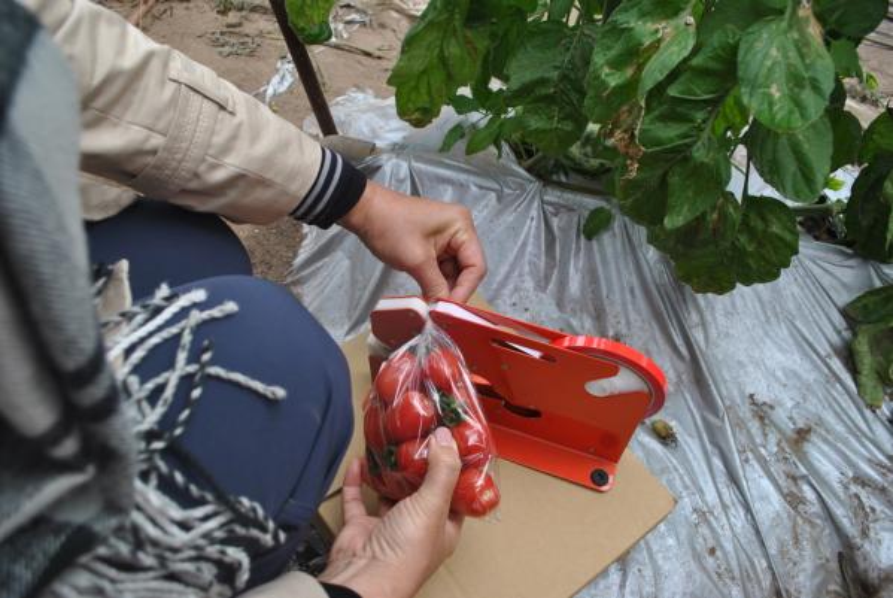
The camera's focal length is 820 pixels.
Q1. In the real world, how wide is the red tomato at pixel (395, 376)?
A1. 32 millimeters.

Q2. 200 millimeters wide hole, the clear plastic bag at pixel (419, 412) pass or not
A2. Yes.

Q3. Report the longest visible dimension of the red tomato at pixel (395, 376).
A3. 49 millimeters.

